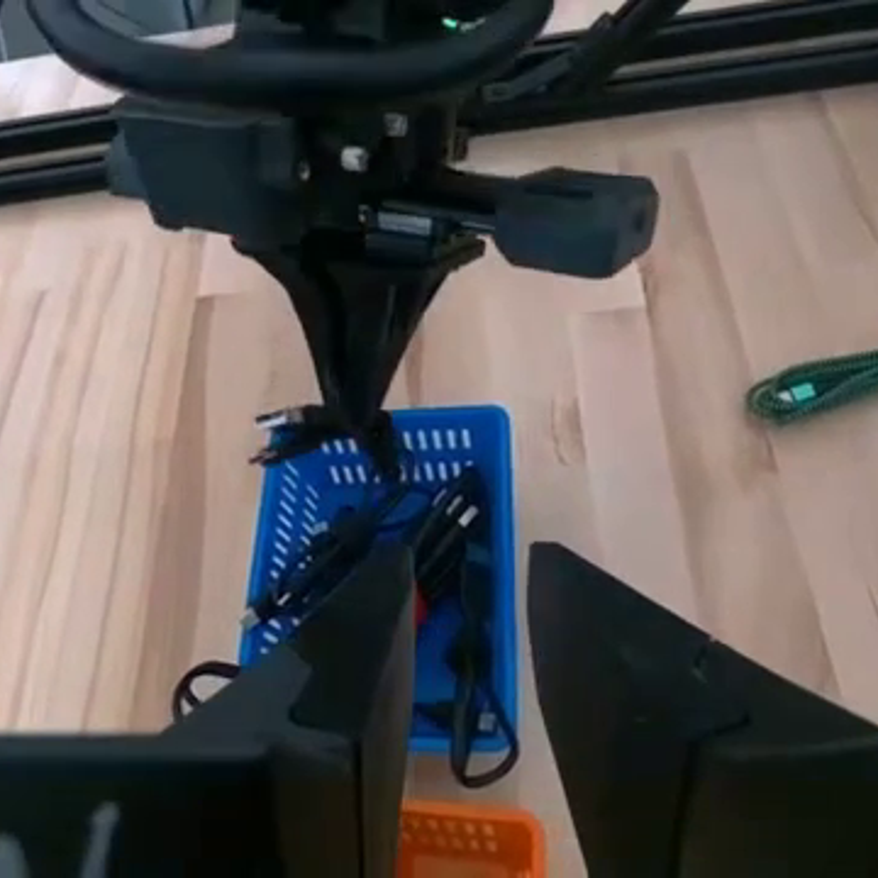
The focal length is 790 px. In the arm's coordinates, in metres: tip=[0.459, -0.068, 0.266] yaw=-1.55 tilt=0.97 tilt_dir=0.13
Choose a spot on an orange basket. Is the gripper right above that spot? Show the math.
Orange basket: at (464, 842)
Spot straight below the gripper: (526, 836)
Gap right in the image ≈ -0.024 m
Gap up in the image ≈ 0.002 m
Image right, in the arm's axes = (cos(yaw), sin(yaw)) = (cos(-1.55), sin(-1.55)) = (0.021, -1.000)
Image up, in the arm's axes = (-sin(yaw), cos(yaw)) = (1.000, 0.021)
Move = gap right * image right + gap up * image up = -0.024 * (0.021, -1.000) + 0.002 * (1.000, 0.021) = (0.001, 0.024) m
New position = tip + move = (0.459, -0.068) + (0.001, 0.024) = (0.460, -0.044) m
Length of the move = sqrt(0.001^2 + 0.024^2) = 0.024 m
Lined up (within 0.02 m)? 0.024 >= 0.02, so no
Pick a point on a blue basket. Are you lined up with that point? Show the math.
Blue basket: at (318, 484)
Spot straight below the gripper: (526, 836)
Gap right in the image ≈ -0.093 m
Gap up in the image ≈ 0.174 m
Image right, in the arm's axes = (cos(yaw), sin(yaw)) = (cos(-1.55), sin(-1.55)) = (0.021, -1.000)
Image up, in the arm's axes = (-sin(yaw), cos(yaw)) = (1.000, 0.021)
Move = gap right * image right + gap up * image up = -0.093 * (0.021, -1.000) + 0.174 * (1.000, 0.021) = (0.172, 0.097) m
New position = tip + move = (0.459, -0.068) + (0.172, 0.097) = (0.631, 0.029) m
Length of the move = sqrt(0.172^2 + 0.097^2) = 0.197 m
Lined up (within 0.02 m)? 0.197 >= 0.02, so no
